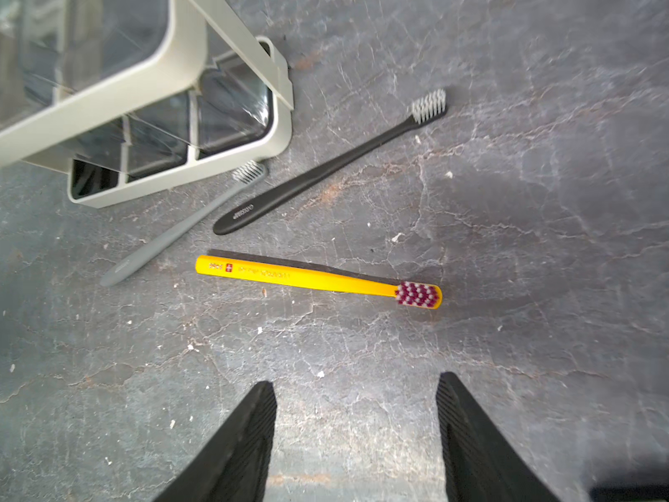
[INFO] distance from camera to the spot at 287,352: 7.7 inches
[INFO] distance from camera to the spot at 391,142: 7.2 inches
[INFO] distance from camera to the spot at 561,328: 5.5 inches
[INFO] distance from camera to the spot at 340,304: 7.3 inches
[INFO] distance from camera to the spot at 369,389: 6.8 inches
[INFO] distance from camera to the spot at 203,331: 8.8 inches
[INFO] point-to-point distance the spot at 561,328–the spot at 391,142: 5.5 inches
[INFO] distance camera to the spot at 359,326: 7.0 inches
